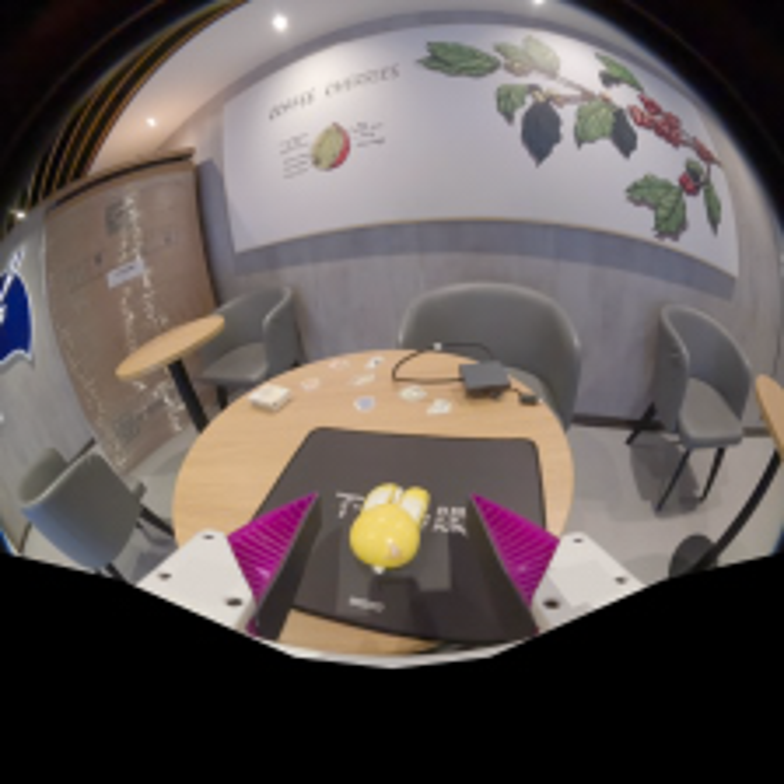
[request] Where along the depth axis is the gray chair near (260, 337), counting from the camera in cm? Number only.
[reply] 187.1
